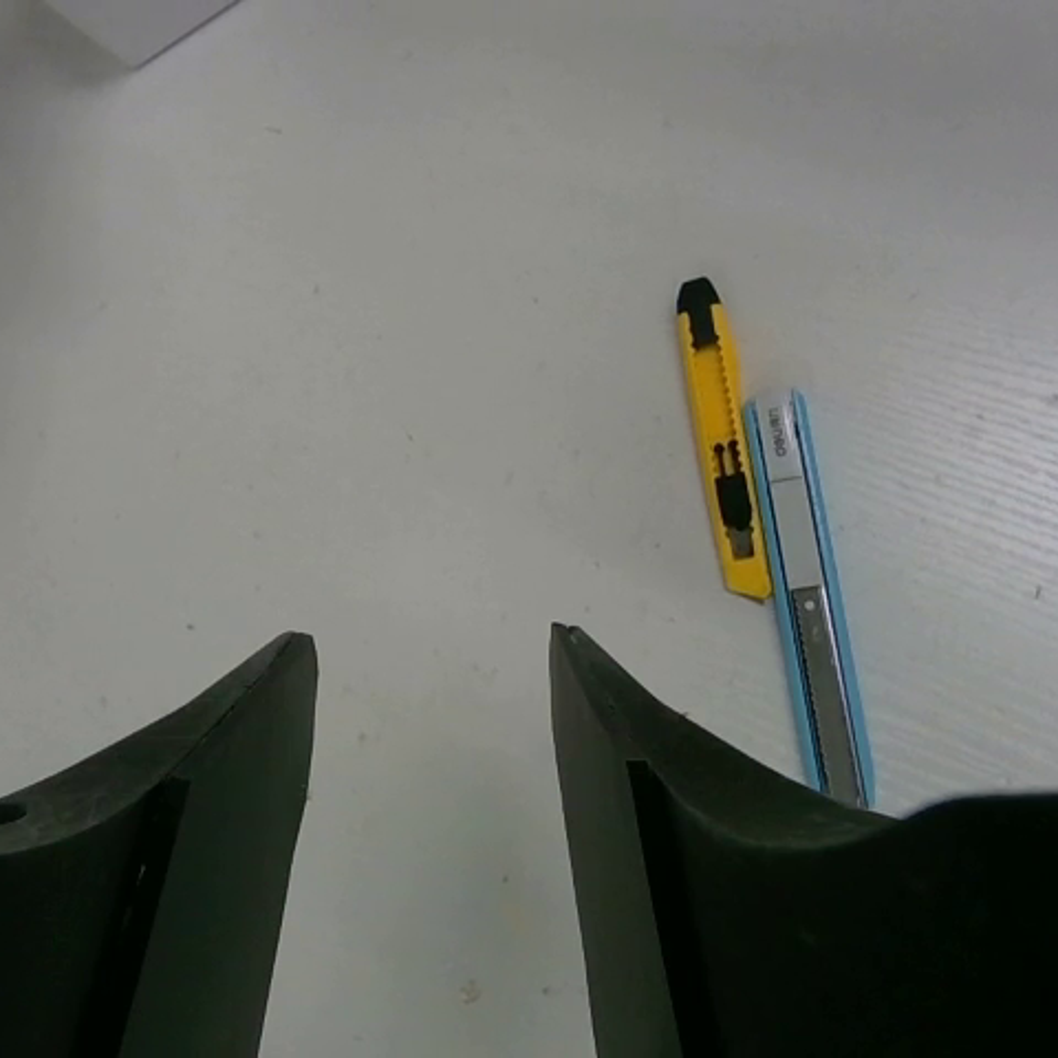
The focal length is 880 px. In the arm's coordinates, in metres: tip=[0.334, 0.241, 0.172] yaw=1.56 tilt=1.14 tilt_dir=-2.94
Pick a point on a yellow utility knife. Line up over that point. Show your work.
Yellow utility knife: at (710, 347)
Going straight down, the gripper lands at: (642, 684)
Error right in the image ≈ 0.031 m
Error up in the image ≈ 0.104 m
Image right, in the arm's axes = (cos(yaw), sin(yaw)) = (cos(1.56), sin(1.56)) = (0.011, 1.000)
Image up, in the arm's axes = (-sin(yaw), cos(yaw)) = (-1.000, 0.011)
Move = error right × image right + error up × image up = 0.031 × (0.011, 1.000) + 0.104 × (-1.000, 0.011) = (-0.104, 0.032) m
Goal = tip + move = (0.334, 0.241) + (-0.104, 0.032) = (0.230, 0.273) m
Distance to move = √((-0.104)² + 0.032²) = 0.109 m
Lined up before moving (within 0.02 m)? 0.109 ≥ 0.02, so no
